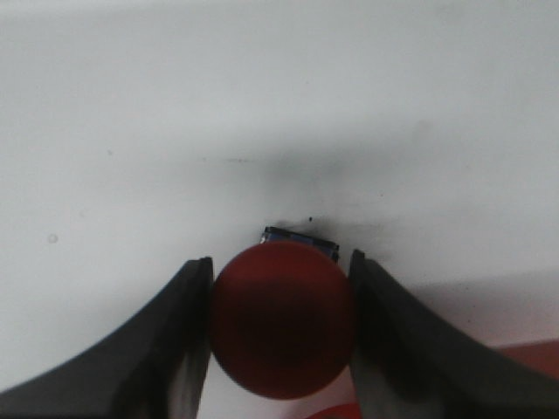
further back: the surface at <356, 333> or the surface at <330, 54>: The surface at <330, 54>.
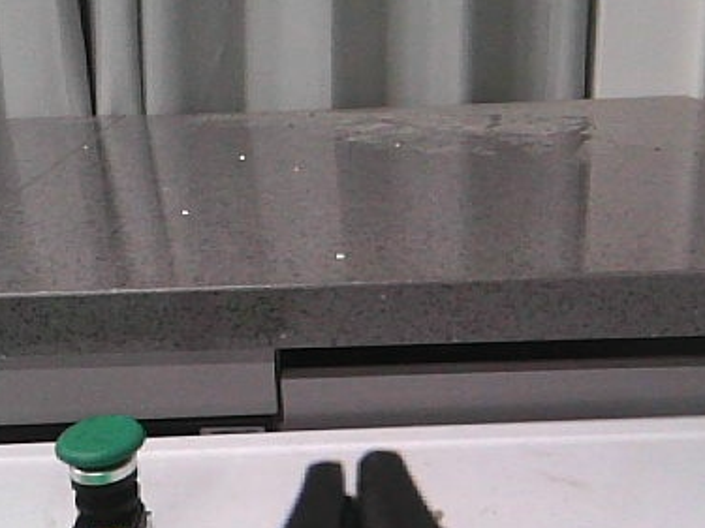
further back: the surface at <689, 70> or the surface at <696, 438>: The surface at <689, 70>.
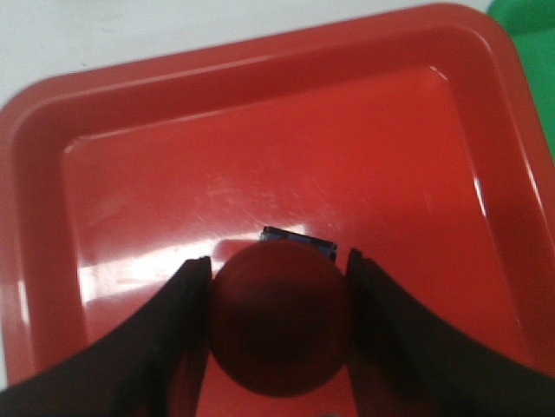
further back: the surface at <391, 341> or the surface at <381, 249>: The surface at <381, 249>.
